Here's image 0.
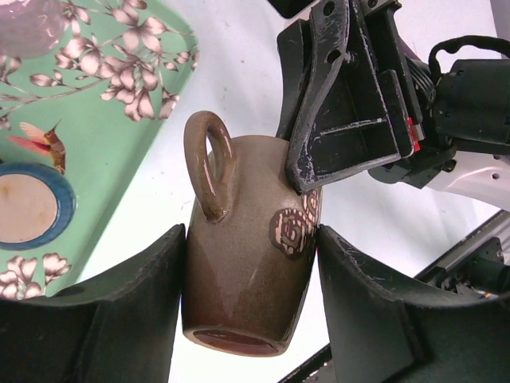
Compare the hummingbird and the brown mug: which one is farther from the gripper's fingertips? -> The hummingbird
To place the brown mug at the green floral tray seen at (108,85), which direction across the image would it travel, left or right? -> Left
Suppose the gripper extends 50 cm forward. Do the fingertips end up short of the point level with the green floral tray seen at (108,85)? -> No
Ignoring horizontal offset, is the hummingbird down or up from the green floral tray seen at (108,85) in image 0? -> Down
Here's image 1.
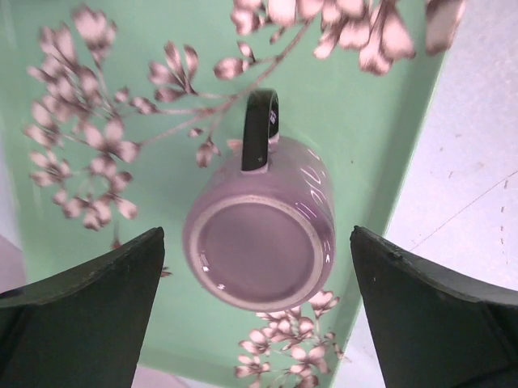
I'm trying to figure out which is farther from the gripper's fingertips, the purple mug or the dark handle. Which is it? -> The dark handle
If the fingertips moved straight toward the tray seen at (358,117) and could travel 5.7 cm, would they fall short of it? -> Yes
